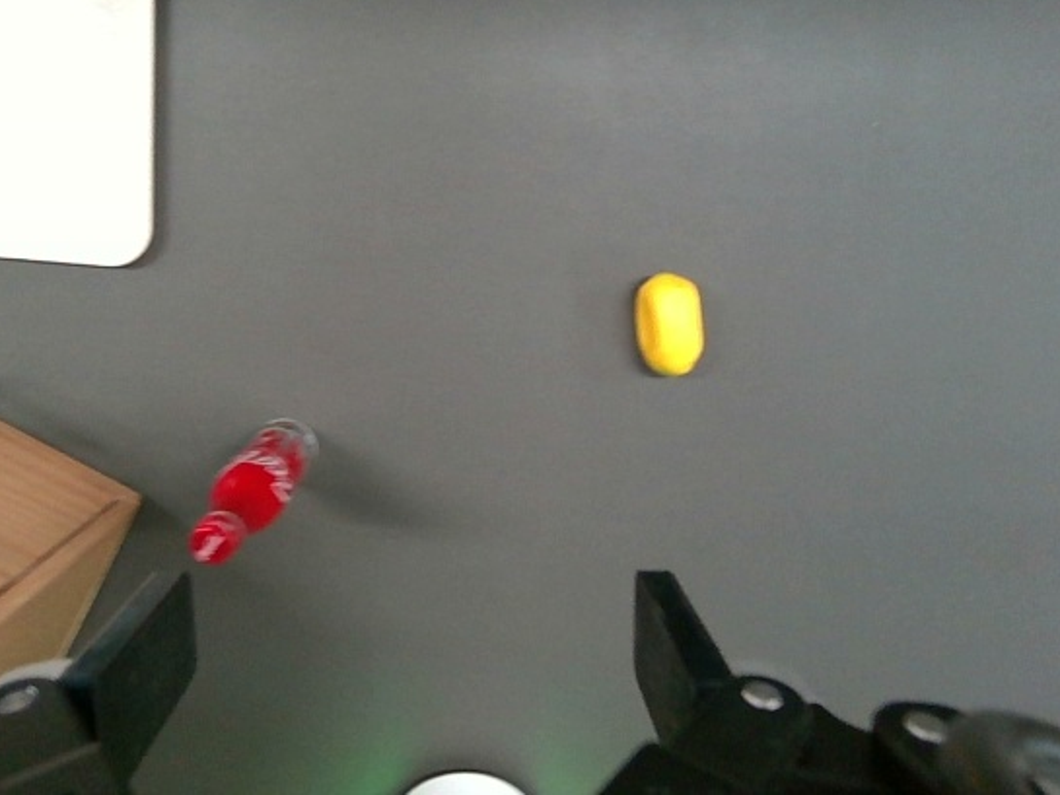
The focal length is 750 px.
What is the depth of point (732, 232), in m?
0.61
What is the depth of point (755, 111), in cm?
58.9
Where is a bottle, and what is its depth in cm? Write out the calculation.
Pixel: (259, 479)
Opposite edges: (225, 466), (276, 517)
Size in pixels = √((276 - 225)² + (517 - 466)²) = 72 px
Real size ≈ 5.3 cm
Depth = focal length · real size / size in pixels = 750 · 5.3 / 72 = 55.2 cm
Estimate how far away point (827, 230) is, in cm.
60.5
